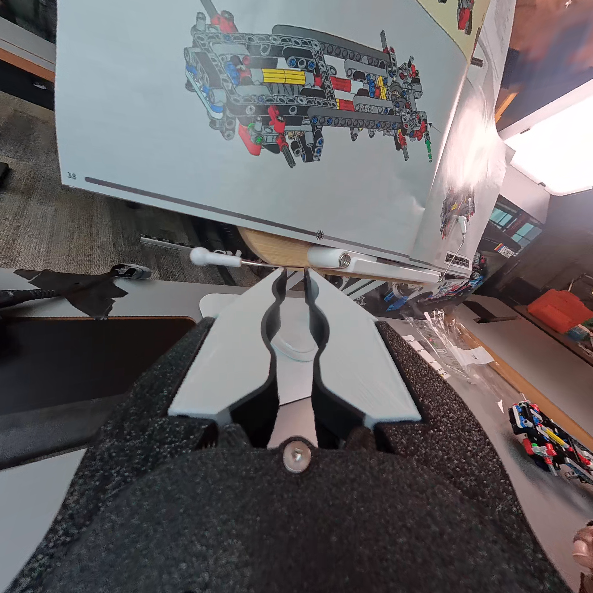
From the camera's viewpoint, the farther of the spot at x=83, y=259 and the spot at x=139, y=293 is the spot at x=83, y=259.
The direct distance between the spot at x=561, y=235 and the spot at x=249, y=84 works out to 648.5 cm.
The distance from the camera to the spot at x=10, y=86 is 89.0 cm.
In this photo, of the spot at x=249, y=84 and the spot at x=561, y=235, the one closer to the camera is the spot at x=249, y=84.
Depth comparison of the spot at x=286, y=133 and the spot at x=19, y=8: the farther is the spot at x=19, y=8.
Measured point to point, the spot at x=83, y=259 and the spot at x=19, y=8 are 301.2 cm apart.
